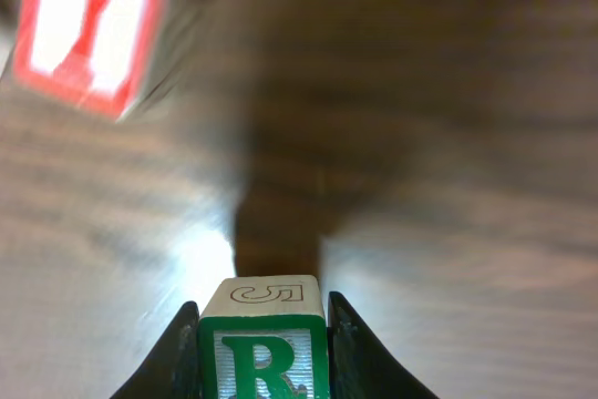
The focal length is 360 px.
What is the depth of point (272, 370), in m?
0.08
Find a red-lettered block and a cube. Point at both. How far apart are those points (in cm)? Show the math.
Red-lettered block: at (91, 45), depth ≈ 7.8 cm
Cube: at (263, 338), depth ≈ 8.3 cm
Gap in the image plane ≈ 7.6 cm
Depth gap = 8.3 - 7.8 = 0.5 cm
Straight-line distance = √(gap in the image plane² + depth gap²) = √(7.6² + 0.5²) = 7.6 cm
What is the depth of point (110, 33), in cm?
7.7
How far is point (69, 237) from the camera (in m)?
0.13
